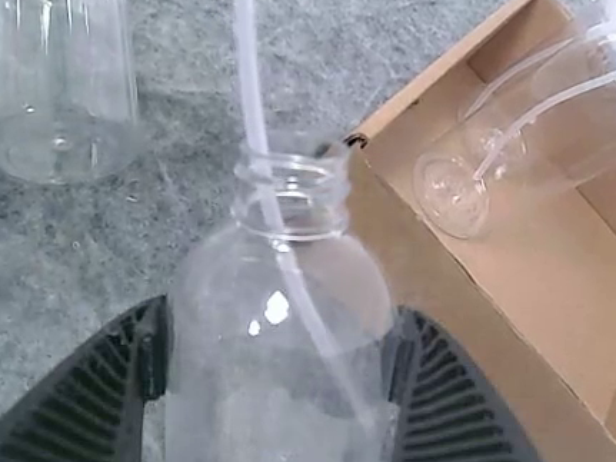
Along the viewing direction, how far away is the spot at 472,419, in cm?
9.9 cm
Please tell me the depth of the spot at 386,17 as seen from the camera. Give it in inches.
11.8 in
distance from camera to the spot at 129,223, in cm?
19.4 cm
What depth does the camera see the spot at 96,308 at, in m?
0.180 m
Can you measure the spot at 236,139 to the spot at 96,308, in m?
0.081 m
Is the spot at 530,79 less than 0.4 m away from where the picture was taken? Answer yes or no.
Yes
